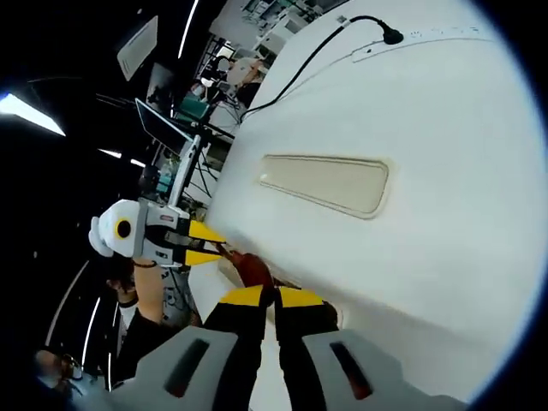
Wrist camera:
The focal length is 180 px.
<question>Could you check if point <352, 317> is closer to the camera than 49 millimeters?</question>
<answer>No</answer>
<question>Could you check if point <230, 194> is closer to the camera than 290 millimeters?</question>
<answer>No</answer>
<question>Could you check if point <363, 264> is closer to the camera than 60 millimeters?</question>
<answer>No</answer>
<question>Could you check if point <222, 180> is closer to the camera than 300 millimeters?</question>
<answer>No</answer>
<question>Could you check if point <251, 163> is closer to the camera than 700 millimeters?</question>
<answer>Yes</answer>
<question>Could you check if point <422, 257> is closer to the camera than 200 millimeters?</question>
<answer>Yes</answer>
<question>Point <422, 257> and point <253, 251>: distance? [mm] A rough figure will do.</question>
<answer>Best guess: 212 millimeters.</answer>
